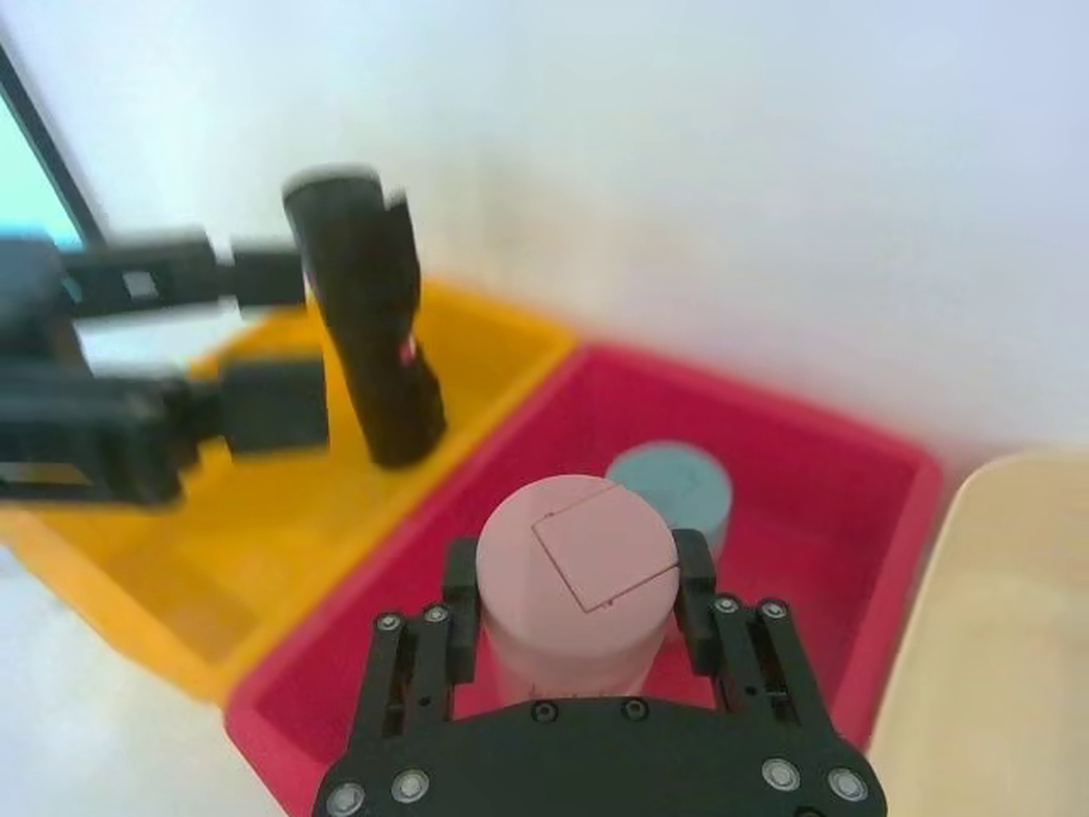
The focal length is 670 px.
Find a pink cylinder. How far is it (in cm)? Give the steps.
Pixel: (575, 557)
Edges: (480, 593), (677, 579)
Span in pixels = √((677 − 480)² + (593 − 579)²) = 197 px
True span ≈ 4.5 cm
Depth = focal length × true span ÷ span in pixels = 670 × 4.5 ÷ 197 = 15.3 cm
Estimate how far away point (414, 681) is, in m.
0.131
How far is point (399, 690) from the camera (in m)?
0.133
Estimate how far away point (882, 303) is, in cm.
28.2
